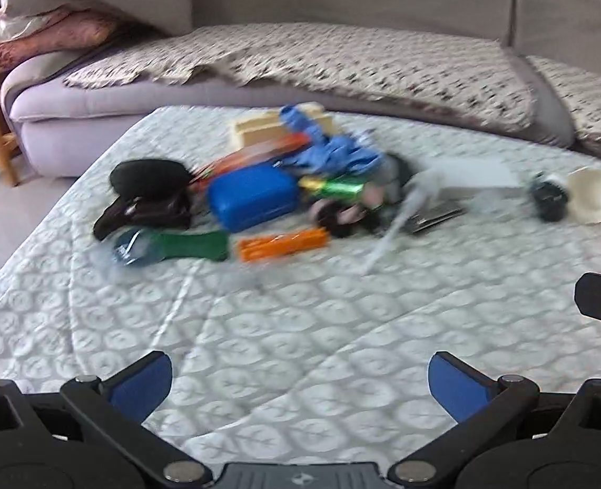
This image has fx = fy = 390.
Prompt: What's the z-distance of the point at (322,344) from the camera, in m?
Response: That's 0.24 m.

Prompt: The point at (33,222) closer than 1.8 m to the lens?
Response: Yep

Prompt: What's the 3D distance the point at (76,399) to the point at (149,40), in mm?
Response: About 1417 mm apart.

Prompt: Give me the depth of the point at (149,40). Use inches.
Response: Somewhere near 46 in.

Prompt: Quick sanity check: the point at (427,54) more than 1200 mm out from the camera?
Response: Nope

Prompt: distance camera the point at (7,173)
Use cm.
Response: 119 cm, roughly.

